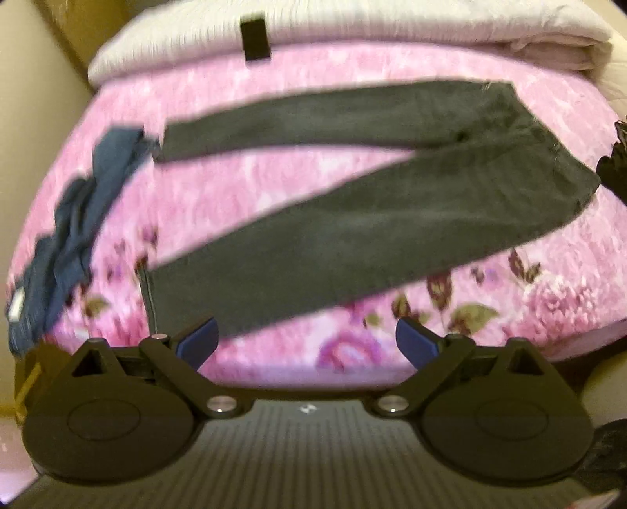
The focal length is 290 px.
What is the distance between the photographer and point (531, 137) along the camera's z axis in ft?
1.54

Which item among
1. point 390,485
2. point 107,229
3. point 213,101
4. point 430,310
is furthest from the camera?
point 213,101

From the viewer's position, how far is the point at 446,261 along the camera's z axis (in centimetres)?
39.4

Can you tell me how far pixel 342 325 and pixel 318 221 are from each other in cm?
16.2

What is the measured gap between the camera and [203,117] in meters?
0.62

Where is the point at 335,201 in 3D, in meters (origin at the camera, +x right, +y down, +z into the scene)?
(0.044, -0.085, 0.465)

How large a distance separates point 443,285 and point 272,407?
39.1 centimetres

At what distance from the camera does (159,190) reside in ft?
1.78

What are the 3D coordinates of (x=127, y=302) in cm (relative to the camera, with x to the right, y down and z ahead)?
(-30.5, 8.2, 41.9)

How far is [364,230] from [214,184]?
296 mm

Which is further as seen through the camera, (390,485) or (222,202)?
(222,202)

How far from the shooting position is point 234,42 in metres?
0.71

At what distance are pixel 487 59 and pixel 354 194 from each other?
691mm

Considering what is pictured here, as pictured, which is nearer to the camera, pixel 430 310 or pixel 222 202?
pixel 430 310

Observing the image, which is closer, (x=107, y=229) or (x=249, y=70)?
(x=107, y=229)

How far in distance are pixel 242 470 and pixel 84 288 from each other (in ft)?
1.89

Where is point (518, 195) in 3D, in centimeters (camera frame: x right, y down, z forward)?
(37.9, -10.5, 41.7)

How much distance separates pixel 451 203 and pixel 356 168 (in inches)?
7.11

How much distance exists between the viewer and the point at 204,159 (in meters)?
0.57

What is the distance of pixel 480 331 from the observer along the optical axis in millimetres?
359

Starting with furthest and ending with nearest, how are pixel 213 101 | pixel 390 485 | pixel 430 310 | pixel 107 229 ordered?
pixel 213 101
pixel 107 229
pixel 430 310
pixel 390 485

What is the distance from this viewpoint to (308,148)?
1.774 feet

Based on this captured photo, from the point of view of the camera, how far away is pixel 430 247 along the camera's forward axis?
40.4 cm
